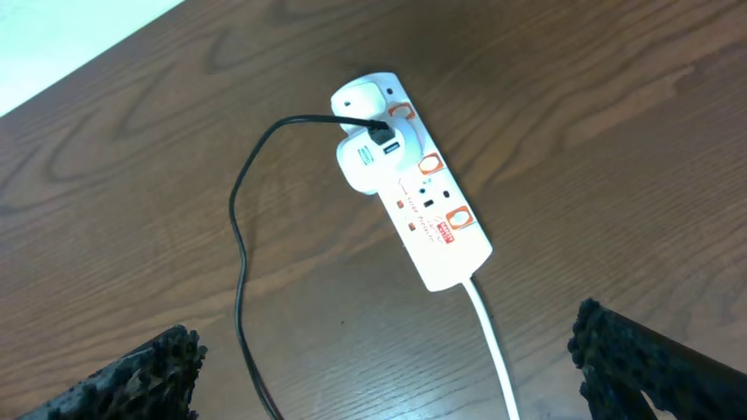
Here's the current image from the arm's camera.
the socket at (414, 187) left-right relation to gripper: Right
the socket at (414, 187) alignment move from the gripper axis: 38 mm to the right, then 50 mm down
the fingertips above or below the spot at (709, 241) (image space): Below
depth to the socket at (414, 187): 332 mm
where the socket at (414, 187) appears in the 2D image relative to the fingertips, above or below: Above
